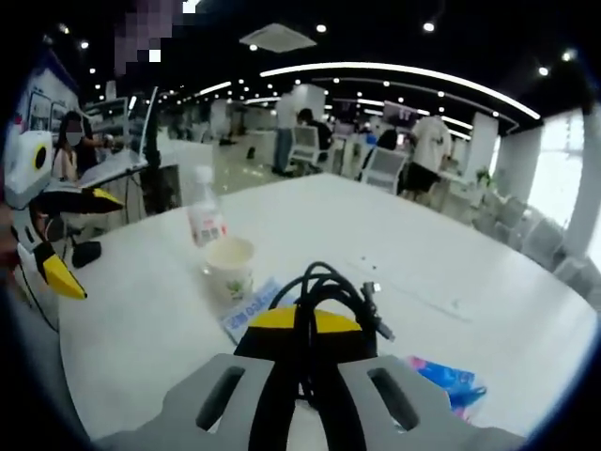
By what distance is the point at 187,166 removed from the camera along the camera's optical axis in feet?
5.253

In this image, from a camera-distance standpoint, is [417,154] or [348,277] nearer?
[348,277]

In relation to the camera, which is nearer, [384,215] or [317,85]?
[384,215]

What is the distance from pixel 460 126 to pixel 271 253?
630.7 centimetres

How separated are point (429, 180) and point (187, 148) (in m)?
2.724

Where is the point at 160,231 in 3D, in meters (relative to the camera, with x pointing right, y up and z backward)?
(-0.345, -0.023, -0.387)

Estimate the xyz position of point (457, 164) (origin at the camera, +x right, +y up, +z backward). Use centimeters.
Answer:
(424.2, 157.8, -416.2)

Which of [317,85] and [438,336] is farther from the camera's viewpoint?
[317,85]

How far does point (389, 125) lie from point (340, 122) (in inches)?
32.64

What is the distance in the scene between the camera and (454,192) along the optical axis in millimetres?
1953

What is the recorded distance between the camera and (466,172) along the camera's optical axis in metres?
3.723

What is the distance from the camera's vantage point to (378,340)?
0.228 m

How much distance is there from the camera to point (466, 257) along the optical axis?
1.432ft

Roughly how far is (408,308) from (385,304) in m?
0.043

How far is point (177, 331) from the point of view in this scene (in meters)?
0.196

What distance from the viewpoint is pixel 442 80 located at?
2.782 m

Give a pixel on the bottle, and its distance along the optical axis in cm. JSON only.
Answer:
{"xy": [207, 218], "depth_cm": 26.1}

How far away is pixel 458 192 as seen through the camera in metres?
1.924

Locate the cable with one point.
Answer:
(324, 282)
